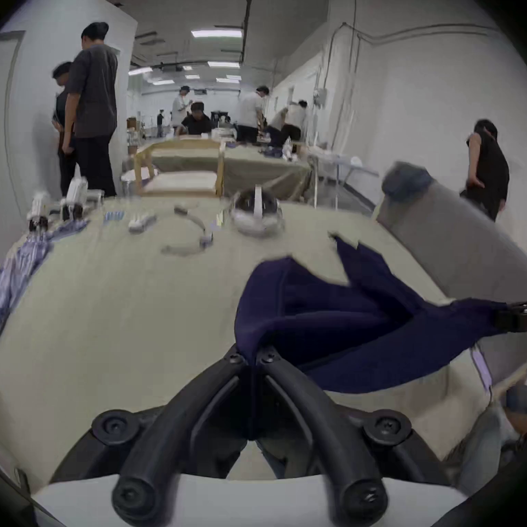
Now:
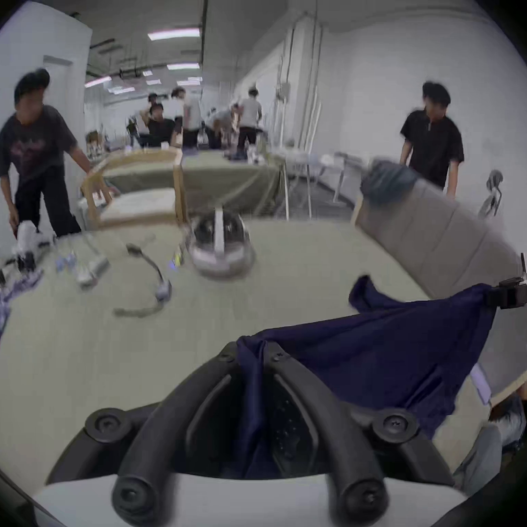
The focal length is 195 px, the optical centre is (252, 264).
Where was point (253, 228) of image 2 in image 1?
[285, 208]
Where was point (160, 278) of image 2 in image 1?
[203, 231]
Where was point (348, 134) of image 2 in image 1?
[379, 143]
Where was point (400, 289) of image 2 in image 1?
[410, 275]
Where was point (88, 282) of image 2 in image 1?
[137, 228]
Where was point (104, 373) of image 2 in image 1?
[145, 293]
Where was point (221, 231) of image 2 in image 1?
[260, 201]
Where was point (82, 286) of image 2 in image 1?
[131, 231]
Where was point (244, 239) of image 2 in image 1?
[278, 212]
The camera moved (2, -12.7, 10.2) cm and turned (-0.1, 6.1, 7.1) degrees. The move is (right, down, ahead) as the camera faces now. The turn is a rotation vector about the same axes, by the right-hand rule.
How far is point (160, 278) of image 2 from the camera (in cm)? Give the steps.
Match in image 1: (203, 231)
Lens distortion: too large to triangulate
Depth: about 53.0 cm
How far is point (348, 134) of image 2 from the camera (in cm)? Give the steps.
Match in image 1: (379, 143)
Lens distortion: too large to triangulate
Depth: about 231.3 cm
